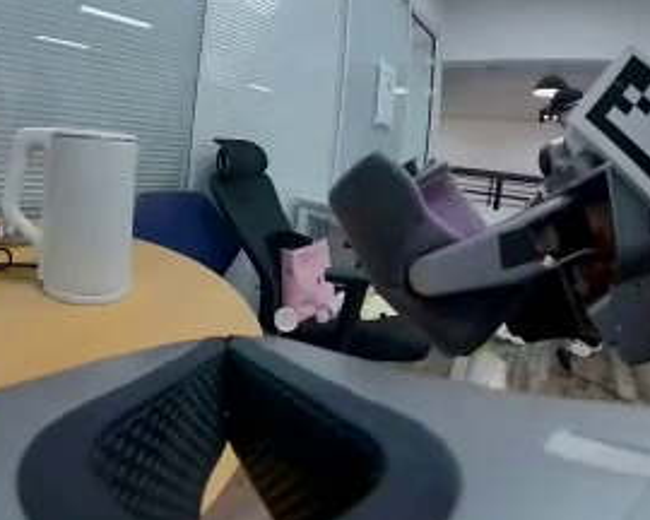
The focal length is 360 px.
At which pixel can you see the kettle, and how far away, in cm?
[85, 217], 44.1 cm

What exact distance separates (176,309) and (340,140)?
1.875m

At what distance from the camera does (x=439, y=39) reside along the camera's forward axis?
3.594m

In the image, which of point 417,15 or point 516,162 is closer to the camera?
point 417,15

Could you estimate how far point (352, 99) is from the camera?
2217mm

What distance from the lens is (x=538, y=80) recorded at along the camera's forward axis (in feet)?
13.726

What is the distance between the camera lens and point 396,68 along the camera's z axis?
271.5 cm

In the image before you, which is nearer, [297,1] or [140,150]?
[140,150]

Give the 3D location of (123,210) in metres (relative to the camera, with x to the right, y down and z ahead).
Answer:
(-0.298, -0.064, 0.486)

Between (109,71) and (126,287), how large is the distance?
0.808m

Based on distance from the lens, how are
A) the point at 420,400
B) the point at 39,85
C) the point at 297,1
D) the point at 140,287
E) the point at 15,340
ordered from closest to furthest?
the point at 420,400, the point at 15,340, the point at 140,287, the point at 39,85, the point at 297,1

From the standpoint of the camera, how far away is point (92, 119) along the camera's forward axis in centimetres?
89.8

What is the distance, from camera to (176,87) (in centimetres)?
112.3

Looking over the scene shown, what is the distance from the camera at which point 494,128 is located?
457.5cm

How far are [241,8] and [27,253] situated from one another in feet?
4.245

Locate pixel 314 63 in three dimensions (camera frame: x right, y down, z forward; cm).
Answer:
(-2.2, -104.4, 177.8)

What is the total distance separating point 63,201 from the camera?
1.384ft

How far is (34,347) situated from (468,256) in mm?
443
